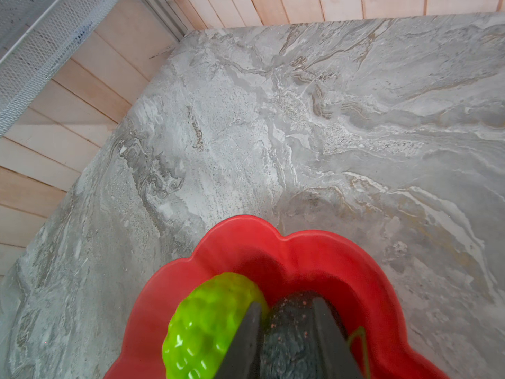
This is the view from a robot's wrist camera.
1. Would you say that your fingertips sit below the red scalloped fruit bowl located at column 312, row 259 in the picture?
Yes.
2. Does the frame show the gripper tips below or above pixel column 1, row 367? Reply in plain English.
In the frame, the gripper tips are above pixel column 1, row 367.
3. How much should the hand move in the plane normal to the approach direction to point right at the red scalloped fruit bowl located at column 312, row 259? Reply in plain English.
Aligning the claw with the red scalloped fruit bowl located at column 312, row 259 in gripper coordinates takes 21 millimeters to the right and 31 millimeters down.
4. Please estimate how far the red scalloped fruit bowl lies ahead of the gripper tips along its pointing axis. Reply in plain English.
The remaining forward travel before the fingers are even with the red scalloped fruit bowl is 58 millimeters.
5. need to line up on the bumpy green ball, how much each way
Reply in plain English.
Lining the jaws up with the bumpy green ball requires a translation of 44 millimeters to the left and 43 millimeters down.
